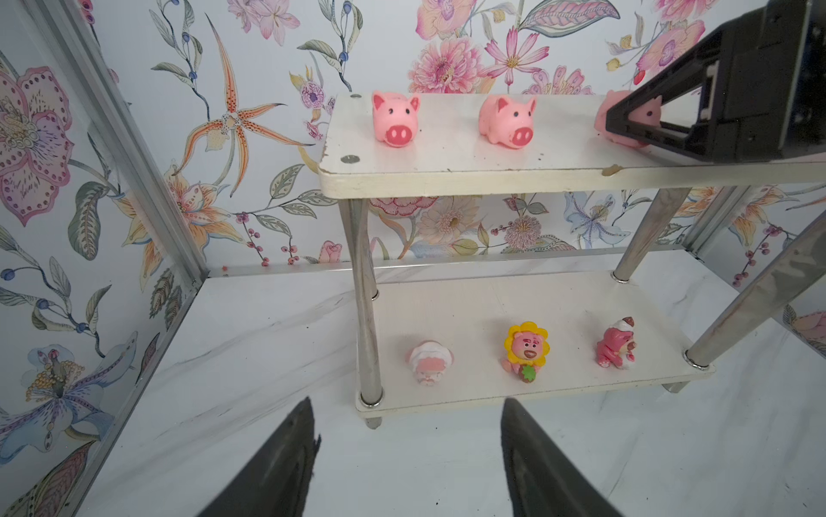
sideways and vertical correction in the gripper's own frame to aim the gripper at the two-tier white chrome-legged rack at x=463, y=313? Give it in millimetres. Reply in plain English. Aligning the claw with the two-tier white chrome-legged rack at x=463, y=313 in the gripper's frame takes 86 mm to the right and 201 mm down.
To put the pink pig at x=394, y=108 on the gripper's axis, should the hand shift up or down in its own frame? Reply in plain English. To aim directly at the pink pig at x=394, y=108, the end effector must shift, in its own frame, up.
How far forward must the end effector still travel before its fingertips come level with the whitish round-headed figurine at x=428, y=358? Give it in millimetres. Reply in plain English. The approach depth from the fingertips to the whitish round-headed figurine at x=428, y=358 is about 188 mm.
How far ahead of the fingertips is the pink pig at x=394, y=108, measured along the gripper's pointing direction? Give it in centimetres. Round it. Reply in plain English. Along the tool axis, the pink pig at x=394, y=108 sits beyond the tool tip by 15 cm.
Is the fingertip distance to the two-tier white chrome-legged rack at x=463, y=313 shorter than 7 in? No.
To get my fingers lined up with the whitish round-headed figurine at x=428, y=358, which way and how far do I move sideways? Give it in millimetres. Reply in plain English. Lining my fingers up with the whitish round-headed figurine at x=428, y=358 takes a sideways move of 23 mm to the right.
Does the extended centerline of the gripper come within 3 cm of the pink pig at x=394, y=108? No.
